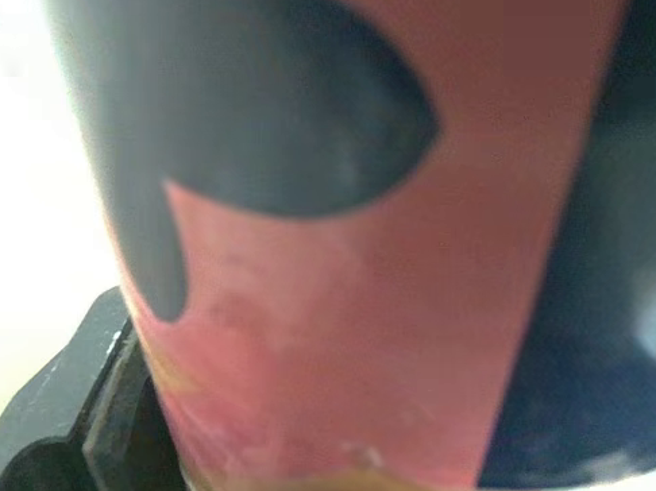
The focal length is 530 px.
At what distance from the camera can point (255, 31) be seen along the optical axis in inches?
1.54

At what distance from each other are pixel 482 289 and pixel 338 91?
2.1 cm

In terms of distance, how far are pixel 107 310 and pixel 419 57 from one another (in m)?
0.054

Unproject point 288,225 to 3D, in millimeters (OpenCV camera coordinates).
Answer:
(-3, -2, 46)

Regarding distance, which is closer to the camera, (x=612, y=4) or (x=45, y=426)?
(x=612, y=4)

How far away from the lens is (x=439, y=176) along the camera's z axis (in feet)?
0.135

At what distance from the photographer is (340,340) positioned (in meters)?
0.051

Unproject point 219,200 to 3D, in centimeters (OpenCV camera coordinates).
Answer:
(-1.0, -0.4, 4.8)

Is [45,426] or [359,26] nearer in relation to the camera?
[359,26]

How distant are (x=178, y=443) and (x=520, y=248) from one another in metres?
0.048

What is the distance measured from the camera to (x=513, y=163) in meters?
0.040

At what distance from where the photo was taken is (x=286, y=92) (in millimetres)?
41

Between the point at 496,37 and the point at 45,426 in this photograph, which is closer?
the point at 496,37

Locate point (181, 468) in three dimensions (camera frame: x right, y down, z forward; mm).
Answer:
(-19, 29, 70)

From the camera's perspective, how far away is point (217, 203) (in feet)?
0.157

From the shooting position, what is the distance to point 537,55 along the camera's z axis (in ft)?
0.120

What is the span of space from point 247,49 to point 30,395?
4.8 cm

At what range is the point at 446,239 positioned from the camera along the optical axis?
0.044 meters

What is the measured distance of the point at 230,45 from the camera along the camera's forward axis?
40 mm
